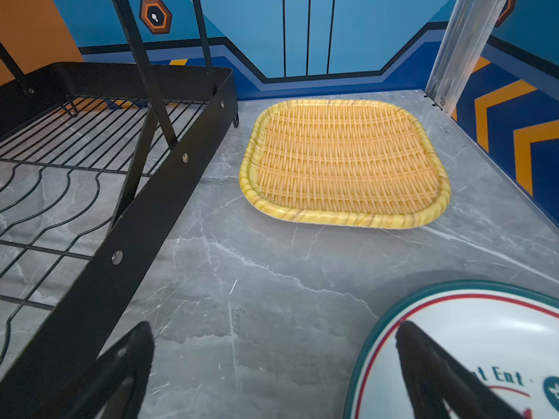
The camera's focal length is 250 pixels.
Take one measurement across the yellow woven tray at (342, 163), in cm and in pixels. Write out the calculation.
Real span: about 20.1 cm
Edge pixels: (244, 155), (444, 169)
Apparent span = sqrt((444 - 244)^2 + (169 - 155)^2) = 200 px
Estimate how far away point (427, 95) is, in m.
0.435
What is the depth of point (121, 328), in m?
0.179
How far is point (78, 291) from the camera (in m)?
0.134
